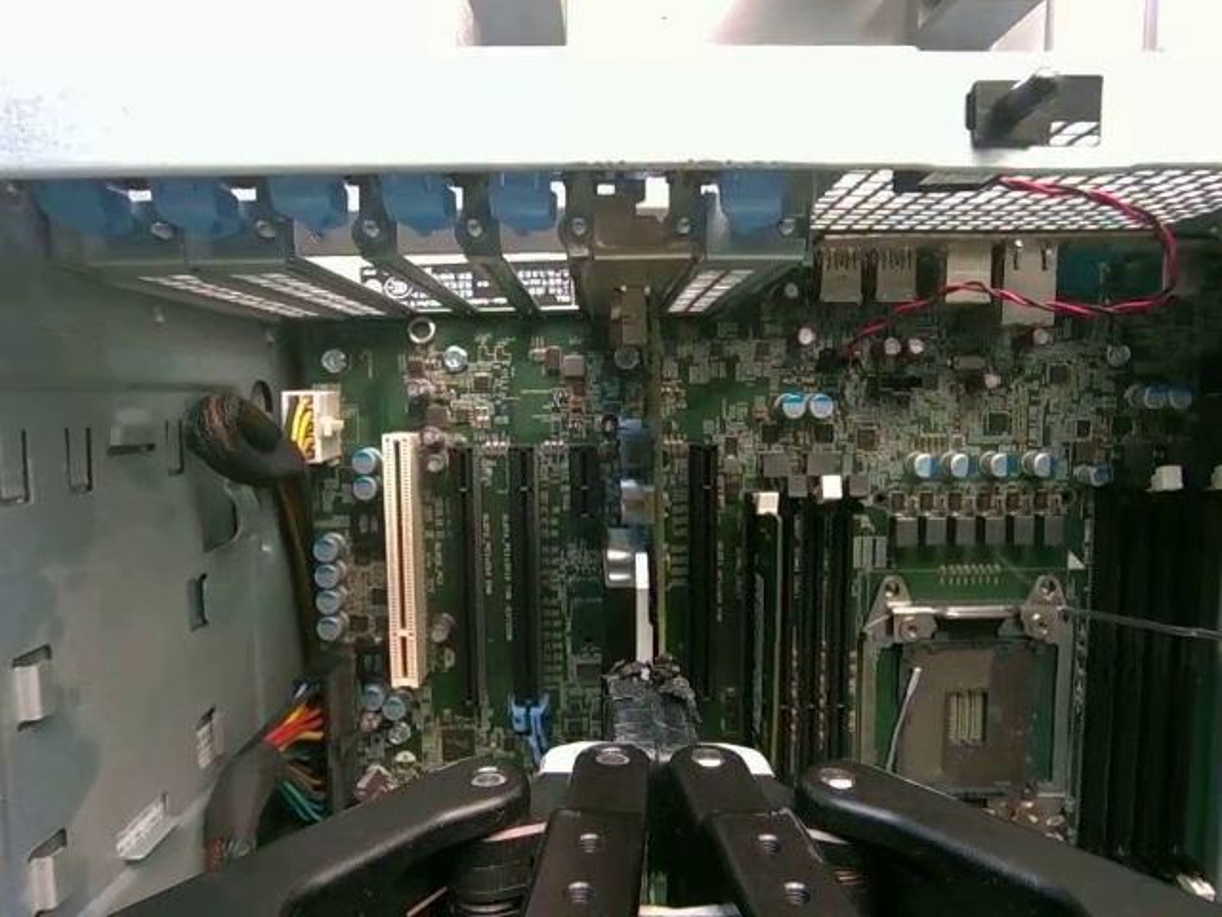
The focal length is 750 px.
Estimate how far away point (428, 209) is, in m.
0.136
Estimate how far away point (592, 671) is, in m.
0.267
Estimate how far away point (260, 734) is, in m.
0.221
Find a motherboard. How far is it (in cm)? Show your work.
Position in the image: (829, 516)
Edges: (313, 504), (1095, 548)
Apparent size = sqrt((1095 - 313)^2 + (548 - 504)^2) = 783 px
Actual size: about 27.6 cm
Depth = focal length * actual size / apparent size = 750 * 27.6 / 783 = 26.4 cm
